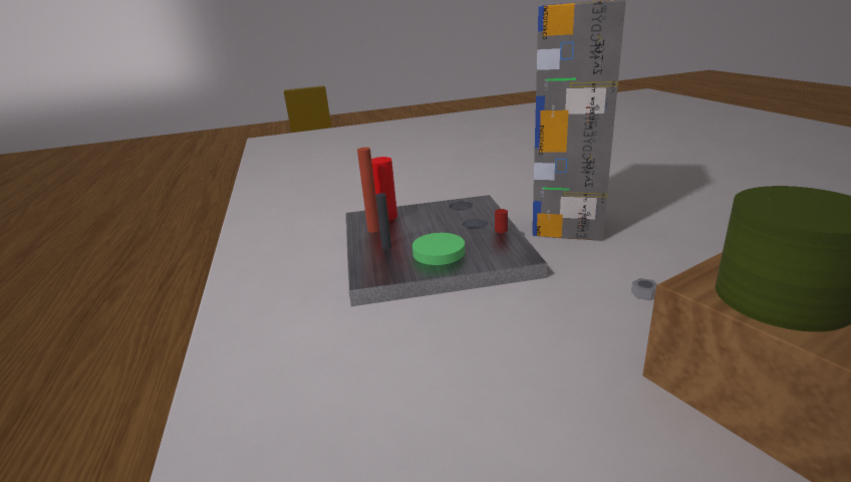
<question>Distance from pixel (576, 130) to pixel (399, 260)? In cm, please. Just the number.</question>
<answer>14.8</answer>
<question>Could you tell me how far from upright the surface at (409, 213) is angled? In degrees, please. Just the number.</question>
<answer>90</answer>
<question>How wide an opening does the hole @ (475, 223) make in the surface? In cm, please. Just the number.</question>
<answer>1.9</answer>
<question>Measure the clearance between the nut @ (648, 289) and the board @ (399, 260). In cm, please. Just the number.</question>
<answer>5.1</answer>
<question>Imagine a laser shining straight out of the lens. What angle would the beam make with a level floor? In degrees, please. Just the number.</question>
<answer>25</answer>
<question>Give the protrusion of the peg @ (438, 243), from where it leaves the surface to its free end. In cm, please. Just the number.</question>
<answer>0.7</answer>
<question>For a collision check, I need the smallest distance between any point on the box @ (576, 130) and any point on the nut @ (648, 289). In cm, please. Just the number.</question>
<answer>6.6</answer>
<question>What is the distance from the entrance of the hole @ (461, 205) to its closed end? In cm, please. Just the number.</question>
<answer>0.7</answer>
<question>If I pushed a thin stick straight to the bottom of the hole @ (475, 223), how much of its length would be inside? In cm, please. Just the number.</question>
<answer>0.6</answer>
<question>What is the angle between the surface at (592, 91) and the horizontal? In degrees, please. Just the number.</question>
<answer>90</answer>
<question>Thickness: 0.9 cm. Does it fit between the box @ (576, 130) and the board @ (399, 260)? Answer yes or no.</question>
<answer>yes</answer>
